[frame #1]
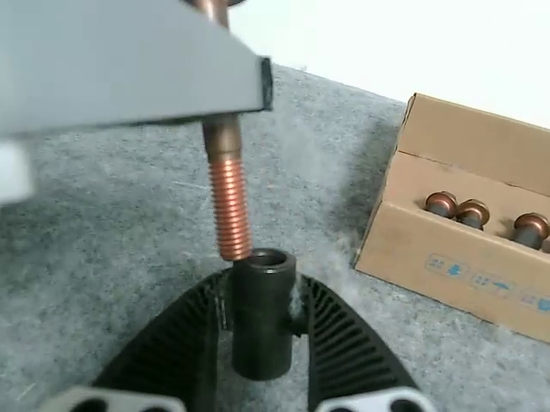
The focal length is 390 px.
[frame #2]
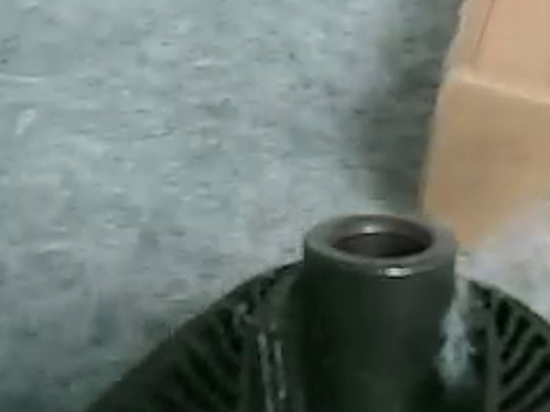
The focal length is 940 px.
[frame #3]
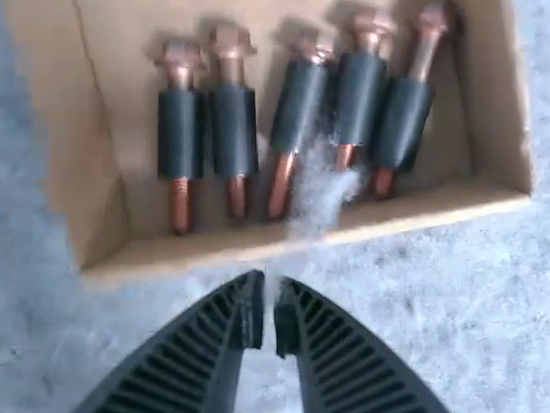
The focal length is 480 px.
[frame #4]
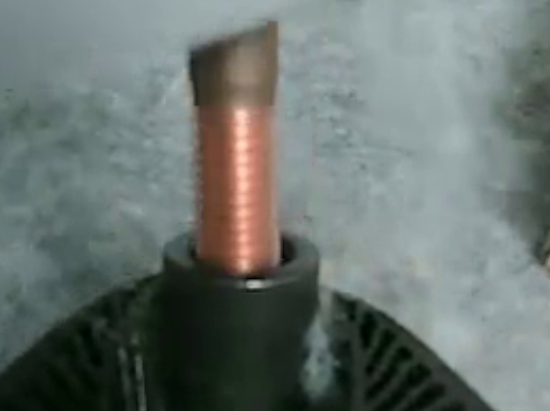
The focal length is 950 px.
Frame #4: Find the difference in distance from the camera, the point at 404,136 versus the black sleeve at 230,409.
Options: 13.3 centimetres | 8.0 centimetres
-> 13.3 centimetres
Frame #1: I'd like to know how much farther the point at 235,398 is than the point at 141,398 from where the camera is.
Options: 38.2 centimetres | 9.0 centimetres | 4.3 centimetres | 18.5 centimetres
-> 9.0 centimetres
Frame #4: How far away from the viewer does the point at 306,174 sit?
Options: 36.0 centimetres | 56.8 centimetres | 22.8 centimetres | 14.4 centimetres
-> 22.8 centimetres
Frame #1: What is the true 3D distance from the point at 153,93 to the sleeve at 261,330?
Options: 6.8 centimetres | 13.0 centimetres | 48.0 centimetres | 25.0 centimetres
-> 6.8 centimetres
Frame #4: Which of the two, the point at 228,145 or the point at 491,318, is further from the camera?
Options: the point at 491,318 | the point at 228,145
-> the point at 491,318
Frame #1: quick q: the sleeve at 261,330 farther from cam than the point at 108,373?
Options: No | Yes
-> Yes
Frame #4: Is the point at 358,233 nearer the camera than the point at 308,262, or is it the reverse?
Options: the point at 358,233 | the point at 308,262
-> the point at 308,262
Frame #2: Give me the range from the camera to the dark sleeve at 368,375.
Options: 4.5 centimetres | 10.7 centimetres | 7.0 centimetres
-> 10.7 centimetres
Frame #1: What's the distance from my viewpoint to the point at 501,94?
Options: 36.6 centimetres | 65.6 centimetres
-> 36.6 centimetres
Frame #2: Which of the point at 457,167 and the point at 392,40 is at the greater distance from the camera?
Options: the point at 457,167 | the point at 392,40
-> the point at 392,40
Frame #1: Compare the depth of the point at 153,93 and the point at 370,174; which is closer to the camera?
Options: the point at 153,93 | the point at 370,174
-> the point at 153,93
